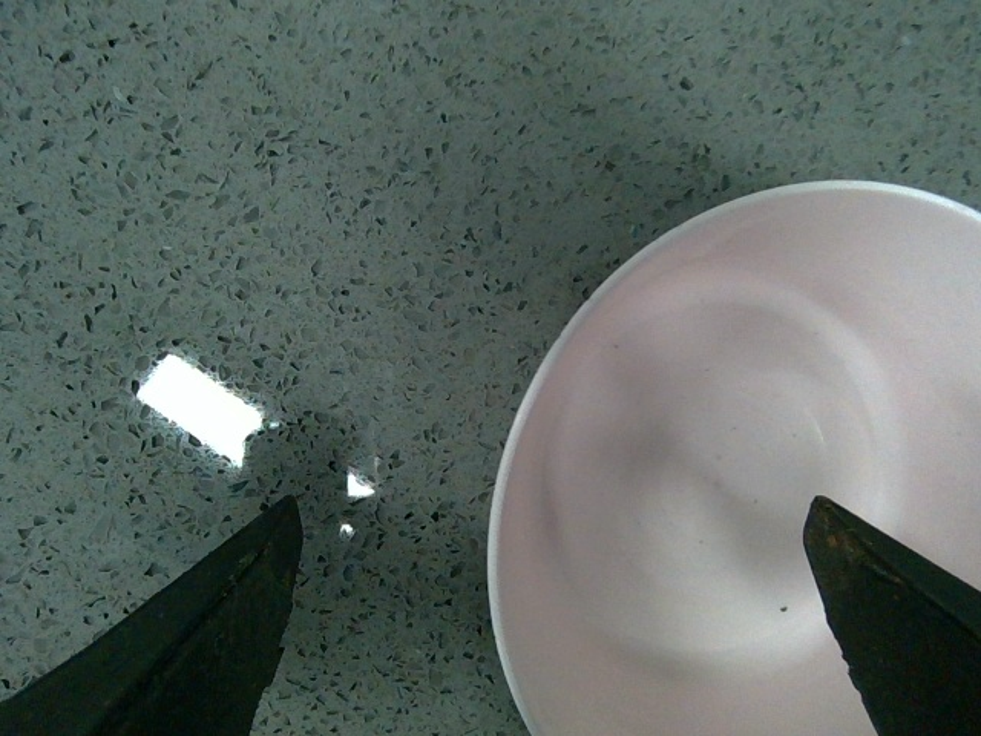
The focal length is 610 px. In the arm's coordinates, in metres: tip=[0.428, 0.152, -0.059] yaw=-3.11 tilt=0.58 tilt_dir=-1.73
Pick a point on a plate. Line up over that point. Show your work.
Plate: pixel (782, 353)
Where the gripper would land: (507, 484)
Error right in the picture ≈ 0.064 m
Error up in the picture ≈ 0.030 m
Picture right, in the arm's axes = (cos(yaw), sin(yaw)) = (cos(-3.11), sin(-3.11)) = (-1.000, -0.032)
Picture up, in the arm's axes = (-sin(yaw), cos(yaw)) = (0.032, -1.000)
Move = error right · picture right + error up · picture up = 0.064 · (-1.000, -0.032) + 0.030 · (0.032, -1.000) = (-0.063, -0.032) m
Target = tip + move = (0.428, 0.152) + (-0.063, -0.032) = (0.365, 0.120) m
Distance to move = √((-0.063)² + (-0.032)²) = 0.071 m
Lined up before the move (within 0.02 m)? 0.071 ≥ 0.02, so no
